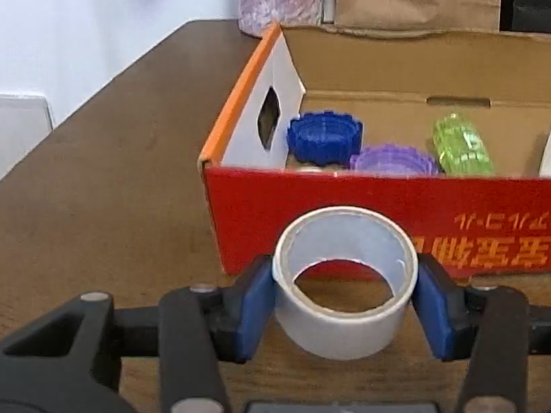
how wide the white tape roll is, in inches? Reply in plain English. The span of the white tape roll from edge to edge is 1.6 inches.
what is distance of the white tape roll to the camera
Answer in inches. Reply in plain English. In camera coordinates, the white tape roll has a depth of 6.4 inches.
